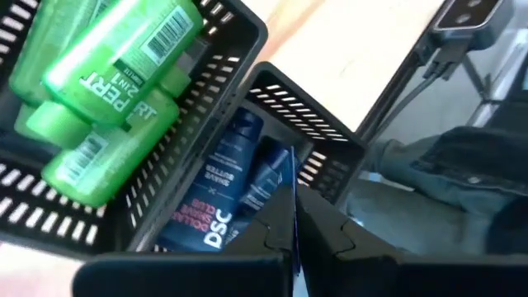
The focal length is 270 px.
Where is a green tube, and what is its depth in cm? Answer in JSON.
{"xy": [88, 172], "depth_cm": 15.4}
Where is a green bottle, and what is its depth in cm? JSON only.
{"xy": [107, 71], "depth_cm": 13.1}
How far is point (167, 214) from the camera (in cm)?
16.1
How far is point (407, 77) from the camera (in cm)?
28.2
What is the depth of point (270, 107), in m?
0.21
